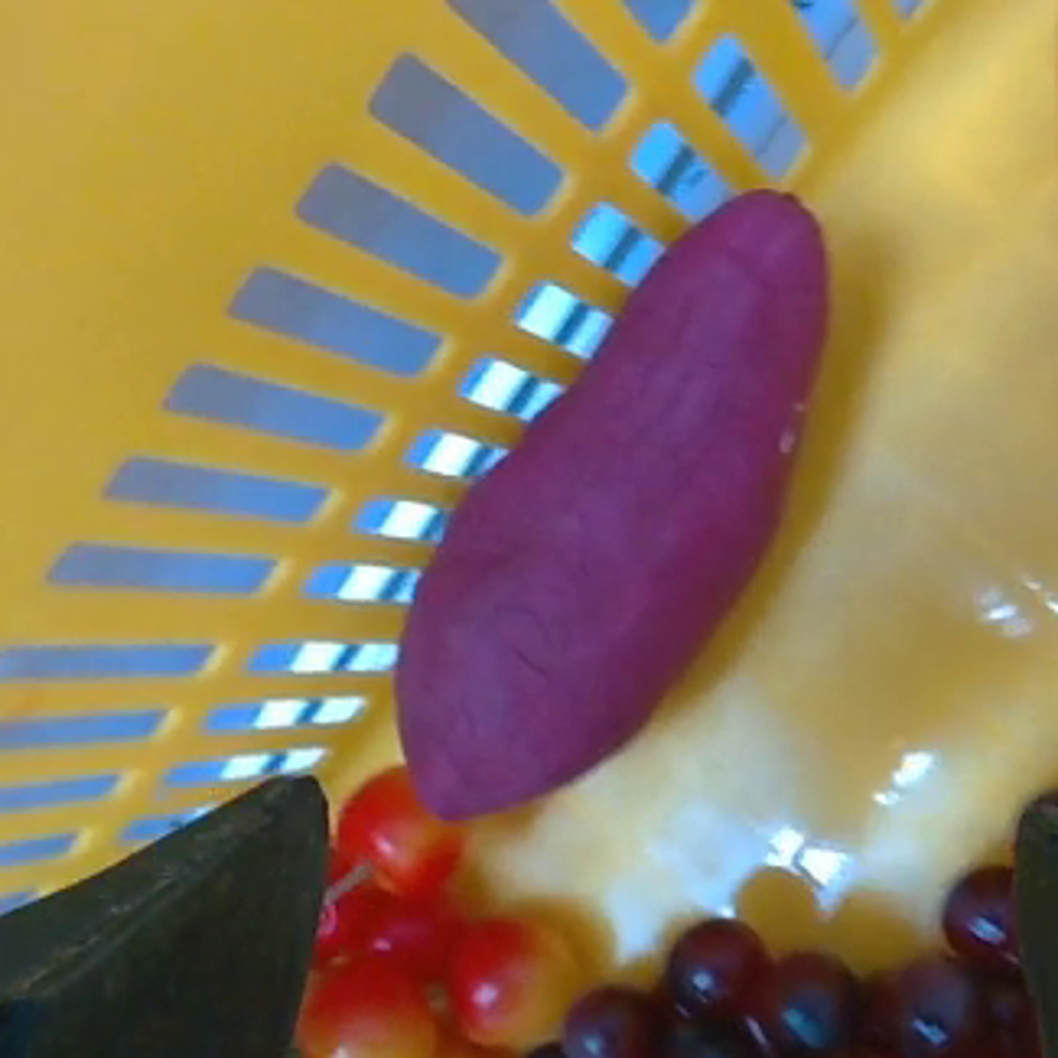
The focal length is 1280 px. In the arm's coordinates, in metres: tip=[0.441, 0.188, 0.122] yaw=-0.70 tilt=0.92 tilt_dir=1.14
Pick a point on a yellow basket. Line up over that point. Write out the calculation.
Yellow basket: pixel (105, 249)
Where the gripper would land: (835, 772)
Offset right in the picture: about -0.053 m
Offset up in the picture: about 0.063 m
Picture right, in the arm's axes = (cos(yaw), sin(yaw)) = (cos(-0.70), sin(-0.70)) = (0.765, -0.644)
Picture up, in the arm's axes = (-sin(yaw), cos(yaw)) = (0.644, 0.765)
Move = offset right * picture right + offset up * picture up = -0.053 * (0.765, -0.644) + 0.063 * (0.644, 0.765) = (0.000, 0.082) m
New position = tip + move = (0.441, 0.188) + (0.000, 0.082) = (0.441, 0.270) m
Distance to move = sqrt(0.000^2 + 0.082^2) = 0.082 m
Already lined up (within 0.02 m)? 0.082 >= 0.02, so no
